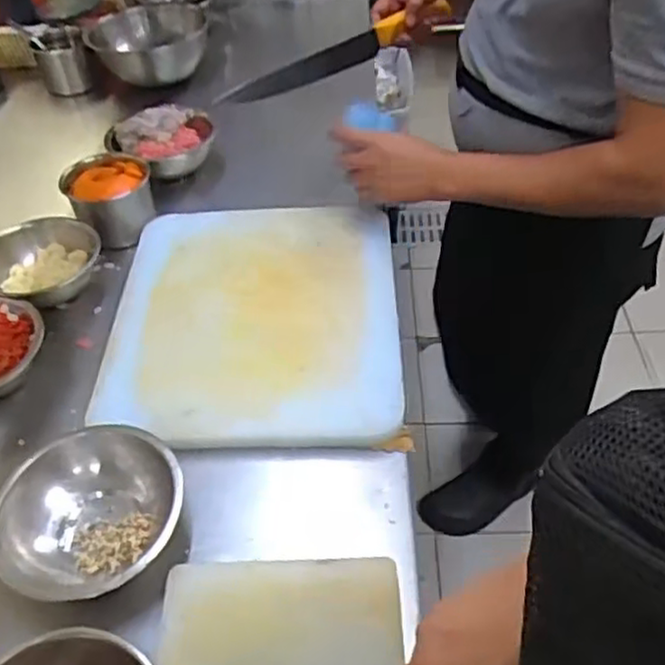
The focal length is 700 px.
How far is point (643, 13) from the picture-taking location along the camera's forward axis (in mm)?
638

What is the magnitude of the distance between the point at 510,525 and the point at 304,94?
3.385 feet

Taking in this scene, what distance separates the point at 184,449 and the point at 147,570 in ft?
0.45

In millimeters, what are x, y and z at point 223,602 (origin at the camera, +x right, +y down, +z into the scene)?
(-98, 242, 632)

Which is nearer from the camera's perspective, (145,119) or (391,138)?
(391,138)

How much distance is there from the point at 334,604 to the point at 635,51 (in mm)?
583

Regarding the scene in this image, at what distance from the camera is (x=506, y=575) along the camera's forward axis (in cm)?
48.2

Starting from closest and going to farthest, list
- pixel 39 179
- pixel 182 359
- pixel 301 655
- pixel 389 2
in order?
pixel 301 655, pixel 182 359, pixel 389 2, pixel 39 179

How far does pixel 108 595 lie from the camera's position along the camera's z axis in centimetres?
62.1

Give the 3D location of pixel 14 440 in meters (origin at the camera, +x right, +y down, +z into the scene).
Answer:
(-0.354, 0.120, 0.785)

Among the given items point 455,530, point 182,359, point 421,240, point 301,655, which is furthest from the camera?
point 421,240

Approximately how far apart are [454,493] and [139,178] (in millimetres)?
1005

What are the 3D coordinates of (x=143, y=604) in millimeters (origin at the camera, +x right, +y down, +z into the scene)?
(-170, 245, 634)

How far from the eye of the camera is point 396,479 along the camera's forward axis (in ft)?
2.36

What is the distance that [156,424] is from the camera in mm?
734

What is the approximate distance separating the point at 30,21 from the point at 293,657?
1212 millimetres

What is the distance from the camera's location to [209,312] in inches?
33.51

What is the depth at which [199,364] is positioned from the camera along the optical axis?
791mm

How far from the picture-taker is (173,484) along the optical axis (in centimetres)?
69.4

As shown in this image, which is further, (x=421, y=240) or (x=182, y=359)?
(x=421, y=240)

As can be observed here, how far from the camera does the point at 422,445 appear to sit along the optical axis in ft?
5.87

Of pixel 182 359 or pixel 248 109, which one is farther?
pixel 248 109

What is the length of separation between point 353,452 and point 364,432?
24 millimetres
